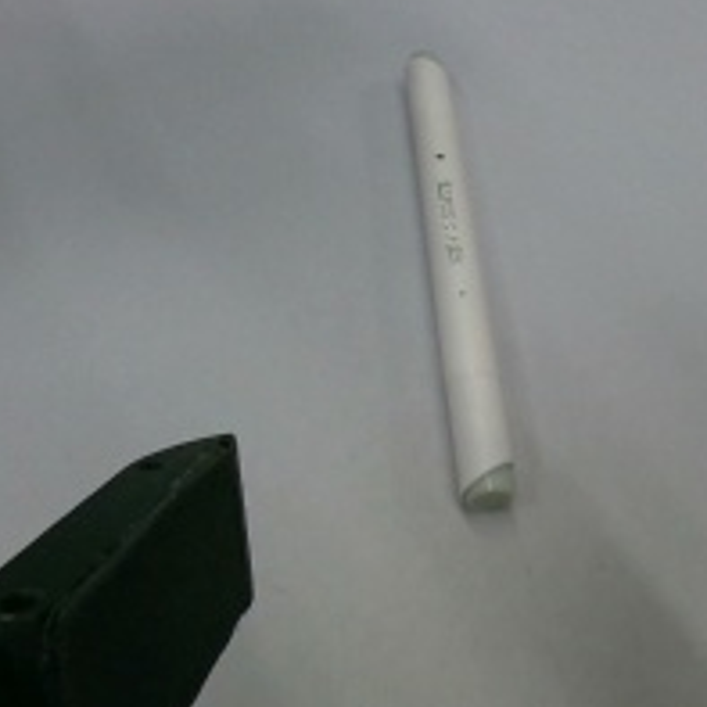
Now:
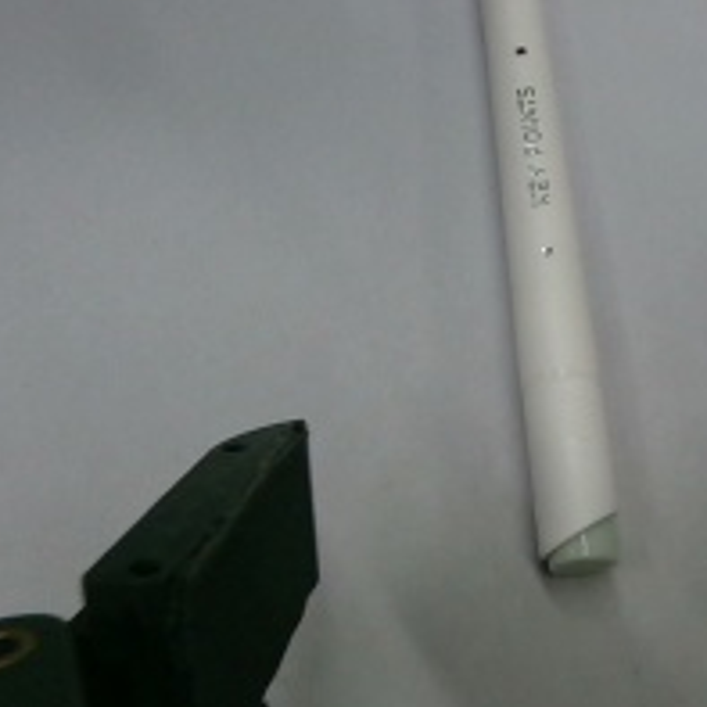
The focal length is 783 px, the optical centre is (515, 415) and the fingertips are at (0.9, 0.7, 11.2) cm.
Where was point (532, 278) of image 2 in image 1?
[450, 312]
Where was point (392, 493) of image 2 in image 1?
[357, 462]
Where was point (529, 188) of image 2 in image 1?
[447, 251]
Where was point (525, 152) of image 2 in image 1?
[444, 227]
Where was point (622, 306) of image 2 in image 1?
[517, 329]
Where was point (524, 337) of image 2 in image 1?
[446, 352]
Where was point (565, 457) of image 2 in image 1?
[474, 428]
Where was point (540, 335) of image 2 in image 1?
[457, 349]
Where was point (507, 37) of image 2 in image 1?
[430, 148]
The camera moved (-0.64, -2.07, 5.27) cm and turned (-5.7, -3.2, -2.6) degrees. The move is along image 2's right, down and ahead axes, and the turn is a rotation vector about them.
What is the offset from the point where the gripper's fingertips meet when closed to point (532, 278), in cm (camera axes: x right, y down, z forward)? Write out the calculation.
In image 1: (450, 312)
Lens distortion: small
With the camera's turn undone = (450, 312) rotated by (5.7, 3.2, 2.6) degrees = (500, 230)
Shift in y = 230 - 278 = -48 px
Pixels from centre = 230 - 415 = -185 px
Depth = (focal length · move down - pixels from centre · move ahead) / shift = (783 · (-2.07) - (-185) · 5.27) / (-48) = (-1620.81 - (-974.95)) / (-48) = -645.86 / (-48) = 13.5 cm
Right of the camera = (x - centre x) · depth / focal length = (532 - 515) · 13.5 / 783 = 0.3 cm
Down from the camera = (y - centre y) · depth / focal length = (278 - 415) · 13.5 / 783 = -2.4 cm
From the fingertips = (right, down, depth) - fingertips = (0.3, -2.4, 13.5) - (0.9, 0.7, 11.2) = (-0.6, -3.1, 2.3) cm
Between the fingers? no
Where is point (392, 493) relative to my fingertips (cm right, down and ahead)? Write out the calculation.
In image 1: (357, 462)
Lens distortion: small
With the camera's turn undone = (357, 462) rotated by (5.7, 3.2, 2.6) degrees = (402, 378)
Shift in y = 378 - 493 = -115 px
Pixels from centre = 378 - 415 = -37 px
Depth = (focal length · move down - pixels from centre · move ahead) / shift = (783 · (-2.07) - (-37) · 5.27) / (-115) = (-1620.81 - (-194.99)) / (-115) = -1425.82 / (-115) = 12.4 cm
Right of the camera = (x - centre x) · depth / focal length = (392 - 515) · 12.4 / 783 = -1.9 cm
Down from the camera = (y - centre y) · depth / focal length = (493 - 415) · 12.4 / 783 = 1.2 cm
From the fingertips = (right, down, depth) - fingertips = (-1.9, 1.2, 12.4) - (0.9, 0.7, 11.2) = (-2.8, 0.5, 1.2) cm
Between the fingers? maybe
